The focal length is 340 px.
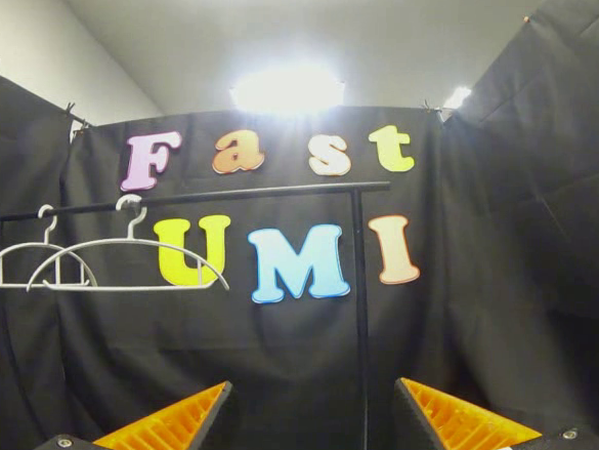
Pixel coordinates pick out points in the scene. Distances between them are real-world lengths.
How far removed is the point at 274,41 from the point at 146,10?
106.3 centimetres

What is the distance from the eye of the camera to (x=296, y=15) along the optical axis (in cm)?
194.6

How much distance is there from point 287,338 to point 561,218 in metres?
0.939

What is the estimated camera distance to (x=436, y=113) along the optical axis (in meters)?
1.427

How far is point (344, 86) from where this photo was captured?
285.6 centimetres

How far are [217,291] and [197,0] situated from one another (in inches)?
84.97

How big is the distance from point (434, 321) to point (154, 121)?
5.129ft

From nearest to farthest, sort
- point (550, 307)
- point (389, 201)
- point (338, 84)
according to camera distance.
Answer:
point (550, 307) < point (389, 201) < point (338, 84)

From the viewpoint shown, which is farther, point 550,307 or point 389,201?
point 389,201

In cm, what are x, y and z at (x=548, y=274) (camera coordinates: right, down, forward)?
(64.2, 13.9, 66.6)

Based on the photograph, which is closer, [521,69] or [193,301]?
[521,69]

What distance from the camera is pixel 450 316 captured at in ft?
3.384

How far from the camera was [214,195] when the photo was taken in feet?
1.784

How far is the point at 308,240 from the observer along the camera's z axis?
119.4cm

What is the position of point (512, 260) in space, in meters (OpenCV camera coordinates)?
(0.631, 0.117, 0.827)

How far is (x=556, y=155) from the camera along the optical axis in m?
0.624

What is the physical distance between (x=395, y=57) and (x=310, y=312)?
97.36 inches

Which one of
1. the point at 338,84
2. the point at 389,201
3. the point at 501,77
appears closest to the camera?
the point at 501,77

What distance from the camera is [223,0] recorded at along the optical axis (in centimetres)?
173.2

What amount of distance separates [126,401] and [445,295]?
1308 mm

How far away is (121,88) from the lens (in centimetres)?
240.2

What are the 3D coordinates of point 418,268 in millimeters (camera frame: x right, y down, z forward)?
(442, 181, 1163)

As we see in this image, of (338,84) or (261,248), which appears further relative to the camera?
(338,84)
